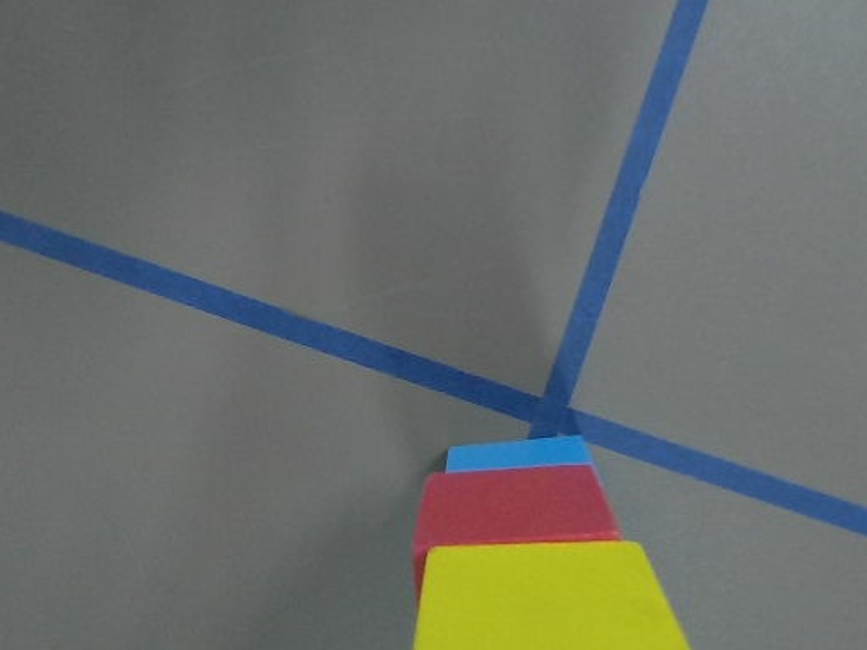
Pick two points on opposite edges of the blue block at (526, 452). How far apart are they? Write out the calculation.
Real size ≈ 4.8 cm
Endpoints: (448, 457), (588, 449)
Size in the image = √((588 − 448)² + (457 − 449)²) = 140 px
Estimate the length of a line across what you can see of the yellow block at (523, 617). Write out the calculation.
Real size ≈ 4.9 cm
Endpoints: (419, 617), (674, 617)
Size in the image = 674 − 419 = 255 px
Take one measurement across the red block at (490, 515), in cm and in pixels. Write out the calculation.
Real size ≈ 5.1 cm
Endpoints: (414, 537), (600, 486)
Size in the image = √((600 − 414)² + (537 − 486)²) = 193 px
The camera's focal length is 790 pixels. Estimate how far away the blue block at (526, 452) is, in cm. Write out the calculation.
Distance = focal length × real size / size in the image = 790 × 4.8 / 140 = 27.1 cm
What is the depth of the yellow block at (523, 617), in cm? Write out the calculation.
Distance = focal length × real size / size in the image = 790 × 4.9 / 255 = 15.2 cm
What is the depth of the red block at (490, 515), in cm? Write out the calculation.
Distance = focal length × real size / size in the image = 790 × 5.1 / 193 = 20.9 cm
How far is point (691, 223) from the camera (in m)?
0.276
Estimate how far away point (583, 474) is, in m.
0.218
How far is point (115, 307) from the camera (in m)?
0.276
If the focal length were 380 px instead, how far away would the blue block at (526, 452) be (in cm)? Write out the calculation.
Distance = focal length × real size / size in the image = 380 × 4.8 / 140 = 13.0 cm
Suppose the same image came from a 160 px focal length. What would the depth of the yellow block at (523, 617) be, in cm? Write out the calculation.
Distance = focal length × real size / size in the image = 160 × 4.9 / 255 = 3.1 cm
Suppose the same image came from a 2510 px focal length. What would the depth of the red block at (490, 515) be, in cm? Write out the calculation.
Distance = focal length × real size / size in the image = 2510 × 5.1 / 193 = 66.3 cm
